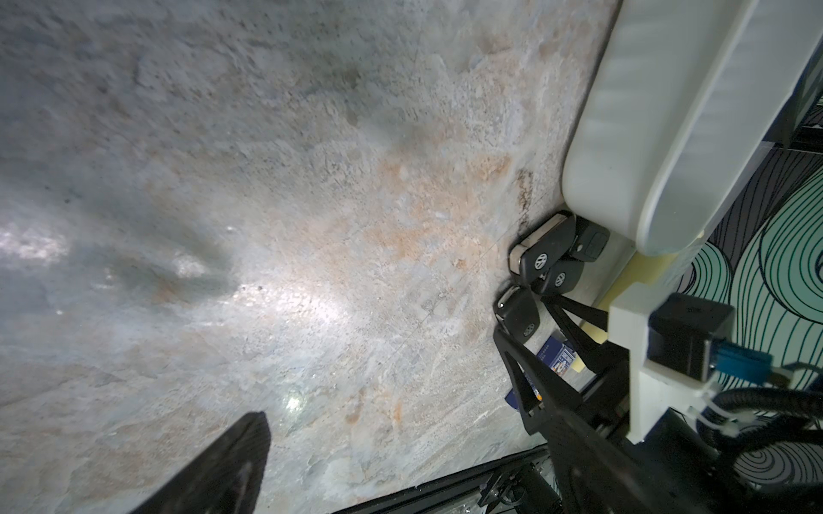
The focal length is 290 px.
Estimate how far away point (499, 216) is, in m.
0.19
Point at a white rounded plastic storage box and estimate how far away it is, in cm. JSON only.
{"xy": [704, 63], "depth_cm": 13.2}
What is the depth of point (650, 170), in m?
0.15
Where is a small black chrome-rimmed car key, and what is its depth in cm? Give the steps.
Pixel: (515, 307)
Edges: (503, 328), (534, 298)
Size in the image = √((534 − 503)² + (328 − 298)²) = 43 px
Physical size ≈ 3.5 cm
Depth = focal length × physical size ÷ size in the image = 290 × 3.5 ÷ 43 = 23.6 cm
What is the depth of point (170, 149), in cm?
9.1
